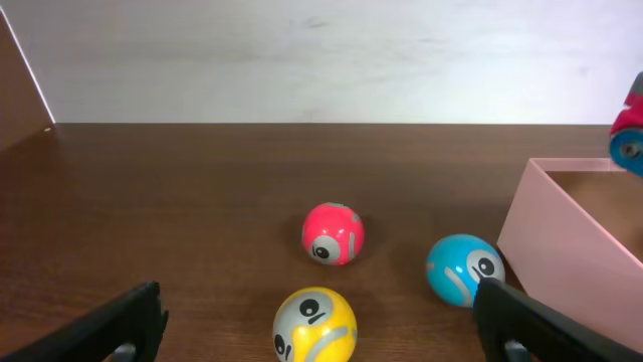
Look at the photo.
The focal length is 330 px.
Which of the yellow ball at 315,323 or the red ball at 334,227 is nearest the gripper's fingertips? Answer: The yellow ball
